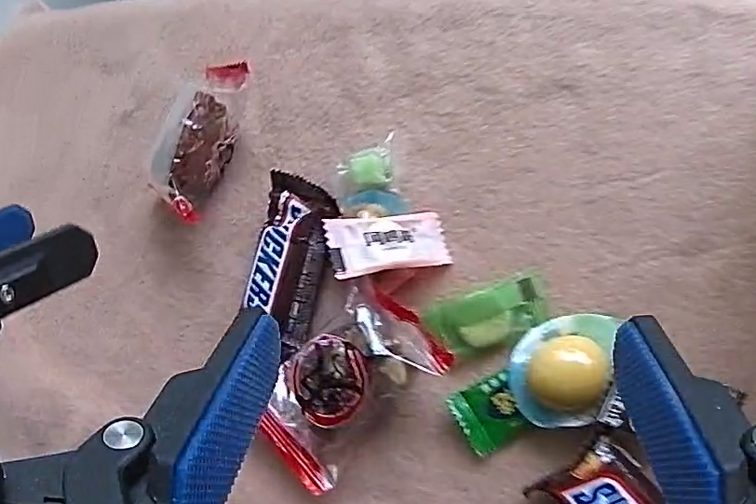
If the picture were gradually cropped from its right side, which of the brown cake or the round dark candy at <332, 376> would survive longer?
the brown cake

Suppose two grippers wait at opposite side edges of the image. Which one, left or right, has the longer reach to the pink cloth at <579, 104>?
left

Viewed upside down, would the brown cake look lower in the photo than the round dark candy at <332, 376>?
yes

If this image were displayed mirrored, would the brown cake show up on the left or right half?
right

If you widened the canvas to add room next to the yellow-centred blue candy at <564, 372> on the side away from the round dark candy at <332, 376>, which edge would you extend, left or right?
right

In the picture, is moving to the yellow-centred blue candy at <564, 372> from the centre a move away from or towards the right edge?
towards

